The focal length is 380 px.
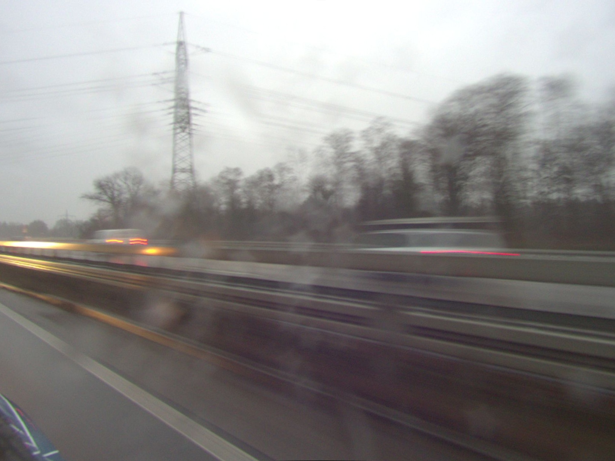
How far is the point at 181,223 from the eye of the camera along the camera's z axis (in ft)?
216

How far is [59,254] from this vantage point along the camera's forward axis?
12.7 m

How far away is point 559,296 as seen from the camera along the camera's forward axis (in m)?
2.84

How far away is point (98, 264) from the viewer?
34.3 feet

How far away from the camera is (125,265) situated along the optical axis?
8.62m

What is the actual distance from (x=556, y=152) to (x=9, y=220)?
9206cm

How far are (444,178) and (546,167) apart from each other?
56.5 ft

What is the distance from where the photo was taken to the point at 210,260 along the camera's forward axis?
5770 mm

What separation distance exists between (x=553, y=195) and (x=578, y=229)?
46591 mm

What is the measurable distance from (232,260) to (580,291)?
4.06m

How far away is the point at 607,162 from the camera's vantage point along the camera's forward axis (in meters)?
31.7

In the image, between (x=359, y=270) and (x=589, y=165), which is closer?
(x=359, y=270)

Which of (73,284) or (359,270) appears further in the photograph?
(73,284)

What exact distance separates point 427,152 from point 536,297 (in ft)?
120

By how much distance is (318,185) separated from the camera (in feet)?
196

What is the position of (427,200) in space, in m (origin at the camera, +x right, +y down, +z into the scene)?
(11.81, -2.83, 37.25)

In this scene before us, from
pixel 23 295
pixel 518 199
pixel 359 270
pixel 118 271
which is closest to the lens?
pixel 359 270

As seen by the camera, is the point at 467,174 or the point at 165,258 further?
the point at 467,174

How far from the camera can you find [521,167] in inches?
1409

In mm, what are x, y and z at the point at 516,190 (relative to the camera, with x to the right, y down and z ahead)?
(20355, -3819, 36573)

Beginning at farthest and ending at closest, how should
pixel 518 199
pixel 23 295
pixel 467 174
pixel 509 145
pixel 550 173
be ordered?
pixel 467 174 > pixel 550 173 > pixel 518 199 > pixel 509 145 > pixel 23 295

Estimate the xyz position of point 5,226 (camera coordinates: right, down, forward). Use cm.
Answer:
(-5768, -83, 7601)

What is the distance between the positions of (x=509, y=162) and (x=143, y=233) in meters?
29.2
